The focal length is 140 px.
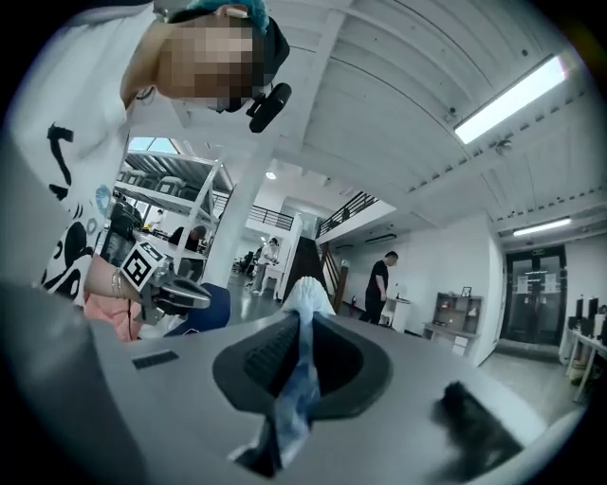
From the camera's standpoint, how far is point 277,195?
7.614 m

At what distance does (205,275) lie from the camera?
132.0 centimetres

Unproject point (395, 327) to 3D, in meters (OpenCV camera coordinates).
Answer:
(1.892, 1.831, 2.497)

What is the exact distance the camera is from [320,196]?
26.678 feet

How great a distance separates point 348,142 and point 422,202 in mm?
1661

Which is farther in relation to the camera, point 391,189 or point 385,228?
point 385,228

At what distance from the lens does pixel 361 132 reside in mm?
1443

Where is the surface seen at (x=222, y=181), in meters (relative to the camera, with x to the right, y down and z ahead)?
(-0.939, -0.678, 1.388)

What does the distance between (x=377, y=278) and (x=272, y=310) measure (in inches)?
84.05

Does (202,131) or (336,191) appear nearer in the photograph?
(202,131)

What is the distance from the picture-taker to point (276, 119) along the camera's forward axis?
5.034 feet

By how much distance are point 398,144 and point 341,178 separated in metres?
0.944

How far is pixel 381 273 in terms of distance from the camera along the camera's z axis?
236.8 cm

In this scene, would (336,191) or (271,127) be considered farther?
(336,191)

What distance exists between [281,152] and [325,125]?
0.718m

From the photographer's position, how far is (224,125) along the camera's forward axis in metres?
1.663

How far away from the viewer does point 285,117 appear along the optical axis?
1486mm

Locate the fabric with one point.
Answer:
[299, 374]
